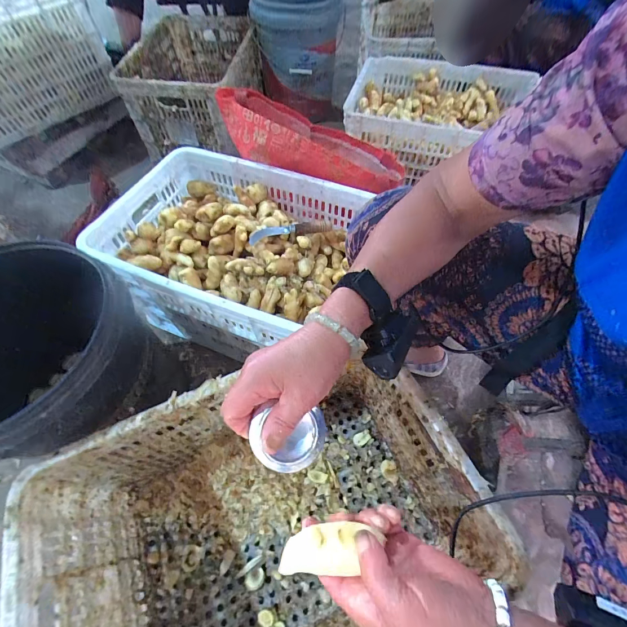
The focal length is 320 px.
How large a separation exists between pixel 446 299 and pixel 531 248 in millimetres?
114

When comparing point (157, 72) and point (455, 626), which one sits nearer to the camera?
point (455, 626)

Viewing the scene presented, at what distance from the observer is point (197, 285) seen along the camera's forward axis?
648 millimetres

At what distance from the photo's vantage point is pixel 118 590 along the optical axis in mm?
476

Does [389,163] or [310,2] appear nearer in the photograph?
[389,163]

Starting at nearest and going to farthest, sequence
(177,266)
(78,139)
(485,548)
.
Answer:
(485,548) < (177,266) < (78,139)

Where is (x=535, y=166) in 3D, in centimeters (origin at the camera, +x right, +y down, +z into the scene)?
(16.3, -10.8, 23.3)

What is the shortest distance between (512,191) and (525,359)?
0.899 ft

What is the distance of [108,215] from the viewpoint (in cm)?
64.1

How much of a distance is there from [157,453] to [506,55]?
1.329 metres

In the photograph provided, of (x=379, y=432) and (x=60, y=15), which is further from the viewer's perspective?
(x=60, y=15)

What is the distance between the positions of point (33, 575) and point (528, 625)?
0.493 m

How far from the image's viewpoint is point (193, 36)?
3.787ft

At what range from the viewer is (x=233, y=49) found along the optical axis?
3.964ft

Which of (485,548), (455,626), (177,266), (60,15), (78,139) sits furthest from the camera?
(78,139)

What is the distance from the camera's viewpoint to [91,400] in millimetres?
417

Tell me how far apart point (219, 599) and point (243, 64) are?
1.354 m

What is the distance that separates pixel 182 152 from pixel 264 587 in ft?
2.928

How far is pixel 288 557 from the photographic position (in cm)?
25.9

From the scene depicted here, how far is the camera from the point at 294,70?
110.3 centimetres

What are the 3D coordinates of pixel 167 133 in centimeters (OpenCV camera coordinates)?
(-46.8, -57.6, 101.6)

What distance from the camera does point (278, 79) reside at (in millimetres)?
1123

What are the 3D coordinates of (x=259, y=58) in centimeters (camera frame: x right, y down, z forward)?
(-17.2, -81.3, 101.1)
